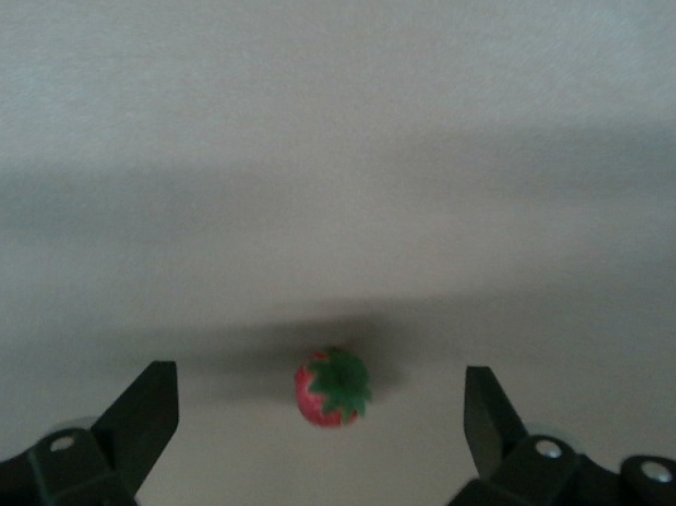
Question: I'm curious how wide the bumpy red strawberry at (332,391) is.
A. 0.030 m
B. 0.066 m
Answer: A

